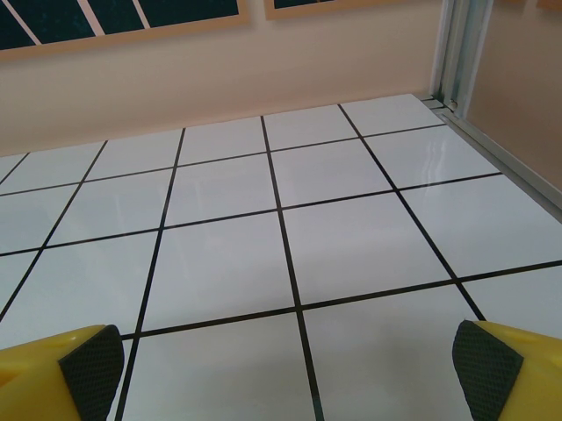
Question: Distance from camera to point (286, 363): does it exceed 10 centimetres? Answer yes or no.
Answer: Yes

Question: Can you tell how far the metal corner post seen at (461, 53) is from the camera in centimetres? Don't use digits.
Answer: Forty-three centimetres

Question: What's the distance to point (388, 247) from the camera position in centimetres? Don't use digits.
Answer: Twenty-five centimetres

